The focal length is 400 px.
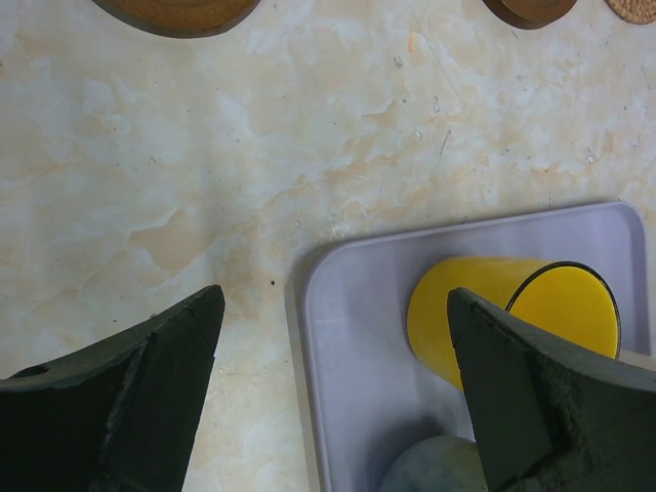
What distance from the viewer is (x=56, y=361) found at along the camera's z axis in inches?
3.28

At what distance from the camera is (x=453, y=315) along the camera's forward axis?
0.464 ft

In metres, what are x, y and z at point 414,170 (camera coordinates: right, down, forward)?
(0.054, -0.050, 0.264)

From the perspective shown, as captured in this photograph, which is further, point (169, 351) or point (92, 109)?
point (92, 109)

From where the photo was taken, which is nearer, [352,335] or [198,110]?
[198,110]

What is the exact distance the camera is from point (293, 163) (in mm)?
233

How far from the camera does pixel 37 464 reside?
0.203 feet

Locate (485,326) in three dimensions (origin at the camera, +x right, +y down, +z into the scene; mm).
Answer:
(43, 22, 112)

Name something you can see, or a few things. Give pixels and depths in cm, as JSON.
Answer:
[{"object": "yellow-orange cup", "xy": [492, 282], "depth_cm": 20.3}]

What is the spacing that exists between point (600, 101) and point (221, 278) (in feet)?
1.09

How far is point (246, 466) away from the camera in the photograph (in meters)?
0.23

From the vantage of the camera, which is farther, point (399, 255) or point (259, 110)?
point (399, 255)

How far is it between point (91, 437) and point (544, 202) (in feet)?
1.06

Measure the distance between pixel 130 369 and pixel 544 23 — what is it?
0.34 meters

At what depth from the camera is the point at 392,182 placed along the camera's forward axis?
258mm

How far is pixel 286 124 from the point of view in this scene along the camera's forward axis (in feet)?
0.76

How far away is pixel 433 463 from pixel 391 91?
225 mm

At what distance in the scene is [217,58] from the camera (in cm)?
21.5
